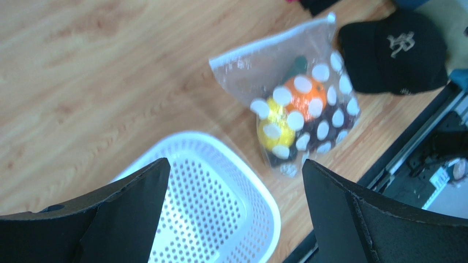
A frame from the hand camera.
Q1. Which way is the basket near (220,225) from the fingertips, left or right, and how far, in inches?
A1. left 1.2

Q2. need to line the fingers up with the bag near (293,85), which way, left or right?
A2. right

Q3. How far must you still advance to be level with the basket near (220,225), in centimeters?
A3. 6.7

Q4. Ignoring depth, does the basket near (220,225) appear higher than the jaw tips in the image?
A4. no

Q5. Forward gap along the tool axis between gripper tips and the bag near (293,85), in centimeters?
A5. 20.7

